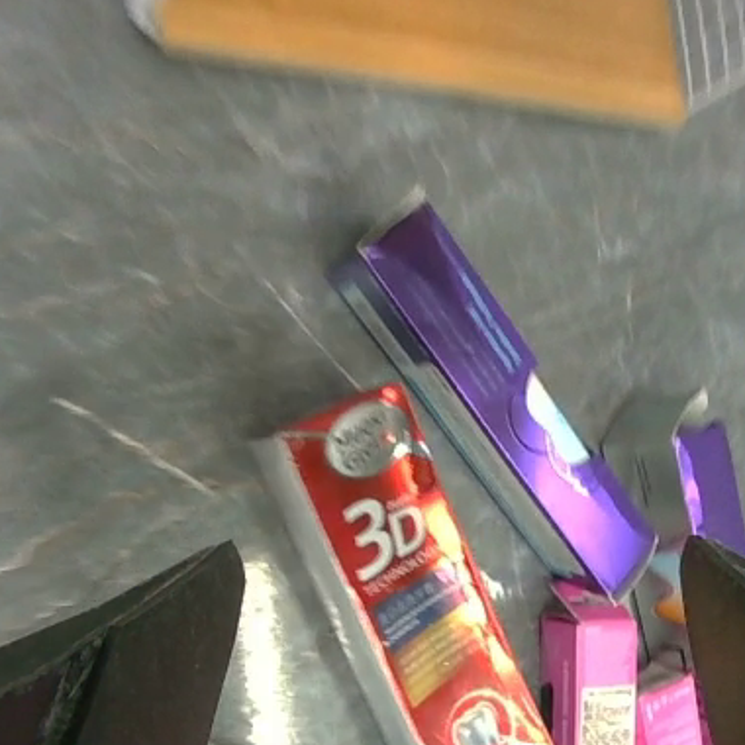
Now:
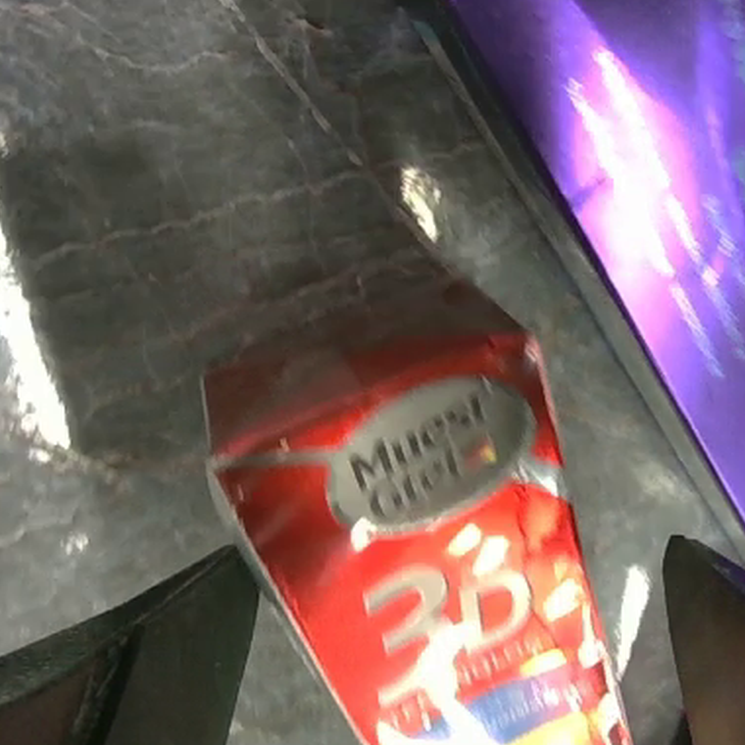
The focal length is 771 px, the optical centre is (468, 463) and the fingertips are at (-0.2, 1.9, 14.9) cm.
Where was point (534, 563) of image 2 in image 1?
[423, 502]
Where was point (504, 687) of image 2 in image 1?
[421, 580]
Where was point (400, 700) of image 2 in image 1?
[370, 582]
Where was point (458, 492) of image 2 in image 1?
[381, 458]
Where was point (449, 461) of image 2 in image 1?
[375, 442]
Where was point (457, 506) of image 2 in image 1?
[382, 465]
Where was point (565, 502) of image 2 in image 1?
[432, 464]
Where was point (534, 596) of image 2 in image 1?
[426, 522]
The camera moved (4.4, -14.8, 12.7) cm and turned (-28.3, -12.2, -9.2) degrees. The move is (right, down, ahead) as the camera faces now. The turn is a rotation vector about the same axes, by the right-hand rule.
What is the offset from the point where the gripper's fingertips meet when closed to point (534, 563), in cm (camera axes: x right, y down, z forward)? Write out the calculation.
In image 1: (423, 502)
Lens distortion: small
Corrected for the turn = (423, 502) rotated by (28.3, 12.2, 9.2) degrees = (623, 101)
Disparity in y = 101 - 563 = -462 px
Pixels from centre = 101 - 463 = -362 px
Depth = (focal length * move down - pixels from centre * move ahead) / disparity = (771 * (-14.8) - (-362) * 12.7) / (-462) = (-11410.8 - (-4597.4)) / (-462) = -6813.4 / (-462) = 14.7 cm
Right of the camera = (x - centre x) * depth / focal length = (534 - 468) * 14.7 / 771 = 1.3 cm
Down from the camera = (y - centre y) * depth / focal length = (563 - 463) * 14.7 / 771 = 1.9 cm
From the fingertips = (right, down, depth) - fingertips = (1.3, 1.9, 14.7) - (-0.2, 1.9, 14.9) = (1.5, 0.0, -0.2) cm
Between the fingers? yes
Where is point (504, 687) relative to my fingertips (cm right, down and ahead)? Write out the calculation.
In image 1: (421, 580)
Lens distortion: small
Corrected for the turn = (421, 580) rotated by (28.3, 12.2, 9.2) degrees = (604, 191)
Disparity in y = 191 - 687 = -496 px
Pixels from centre = 191 - 463 = -272 px
Depth = (focal length * move down - pixels from centre * move ahead) / disparity = (771 * (-14.8) - (-272) * 12.7) / (-496) = (-11410.8 - (-3454.4)) / (-496) = -7956.4 / (-496) = 16.0 cm
Right of the camera = (x - centre x) * depth / focal length = (504 - 468) * 16.0 / 771 = 0.7 cm
Down from the camera = (y - centre y) * depth / focal length = (687 - 463) * 16.0 / 771 = 4.6 cm
From the fingertips = (right, down, depth) - fingertips = (0.7, 4.6, 16.0) - (-0.2, 1.9, 14.9) = (0.9, 2.7, 1.1) cm
Between the fingers? no
